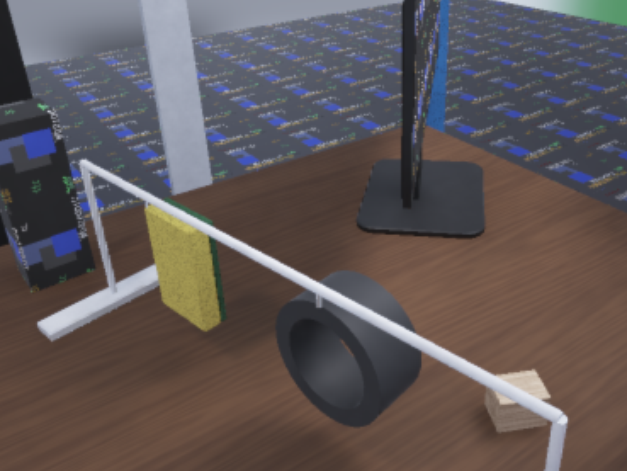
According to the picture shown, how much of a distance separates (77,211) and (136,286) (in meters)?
0.112

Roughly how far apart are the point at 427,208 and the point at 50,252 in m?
0.470

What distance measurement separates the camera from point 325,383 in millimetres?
517

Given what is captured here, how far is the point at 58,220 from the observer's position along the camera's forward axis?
2.466 ft

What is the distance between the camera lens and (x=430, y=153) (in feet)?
3.418

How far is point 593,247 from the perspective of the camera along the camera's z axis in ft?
2.544

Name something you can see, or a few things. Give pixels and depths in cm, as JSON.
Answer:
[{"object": "box", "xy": [34, 191], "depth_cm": 72.3}, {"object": "monitor", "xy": [442, 182], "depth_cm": 92.8}, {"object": "sponge", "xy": [187, 266], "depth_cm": 57.8}, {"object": "block", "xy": [510, 412], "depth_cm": 53.5}]

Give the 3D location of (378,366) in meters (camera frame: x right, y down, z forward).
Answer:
(0.045, 0.089, 0.444)

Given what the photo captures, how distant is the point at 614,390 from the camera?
0.576 metres

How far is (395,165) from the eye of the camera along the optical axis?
3.238ft

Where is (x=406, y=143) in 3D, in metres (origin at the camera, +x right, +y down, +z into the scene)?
(0.084, -0.083, 0.567)

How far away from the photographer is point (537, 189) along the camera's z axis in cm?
91.4

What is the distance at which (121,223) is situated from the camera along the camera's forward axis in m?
0.900
